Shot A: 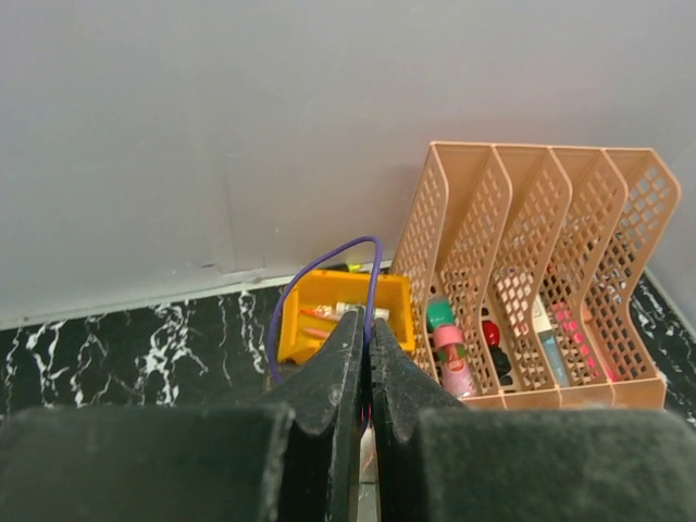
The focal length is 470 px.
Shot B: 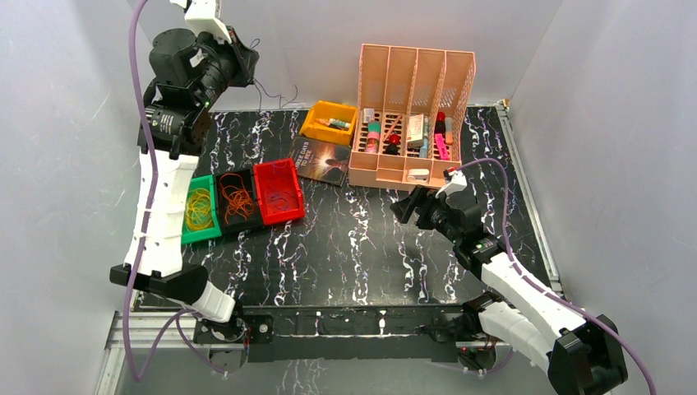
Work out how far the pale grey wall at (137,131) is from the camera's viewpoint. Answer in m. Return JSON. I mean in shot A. {"answer_m": 0.511}
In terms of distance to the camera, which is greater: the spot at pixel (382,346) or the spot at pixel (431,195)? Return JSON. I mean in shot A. {"answer": "spot at pixel (431,195)"}
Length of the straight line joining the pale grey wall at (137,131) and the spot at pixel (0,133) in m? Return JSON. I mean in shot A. {"answer_m": 0.122}
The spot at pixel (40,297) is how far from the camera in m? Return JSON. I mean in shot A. {"answer_m": 0.660}
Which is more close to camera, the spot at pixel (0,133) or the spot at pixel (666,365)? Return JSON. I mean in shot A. {"answer": "spot at pixel (0,133)"}
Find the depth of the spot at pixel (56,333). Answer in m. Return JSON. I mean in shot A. {"answer_m": 0.655}
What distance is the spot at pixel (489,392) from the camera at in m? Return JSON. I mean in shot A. {"answer_m": 0.609}
